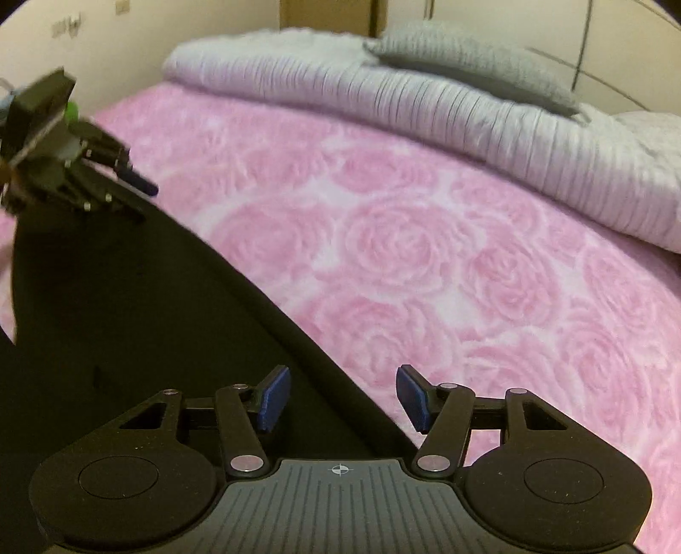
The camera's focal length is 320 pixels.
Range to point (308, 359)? approx. 6.6 inches
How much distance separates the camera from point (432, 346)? approx. 8.3 inches
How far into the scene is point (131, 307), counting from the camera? approx. 7.2 inches
